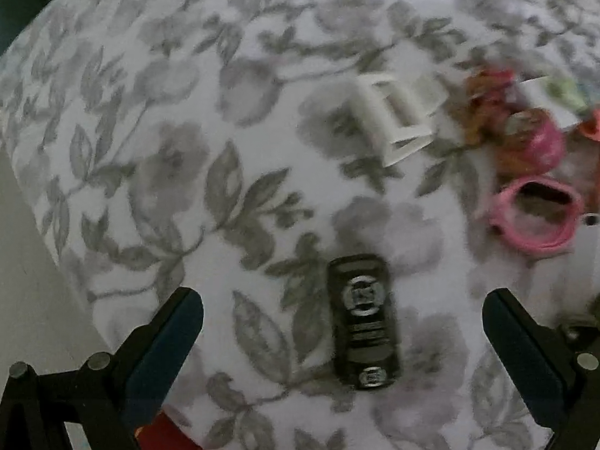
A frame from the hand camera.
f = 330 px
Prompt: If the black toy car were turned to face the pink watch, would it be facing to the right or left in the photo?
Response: right

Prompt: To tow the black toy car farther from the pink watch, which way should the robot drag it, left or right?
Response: left

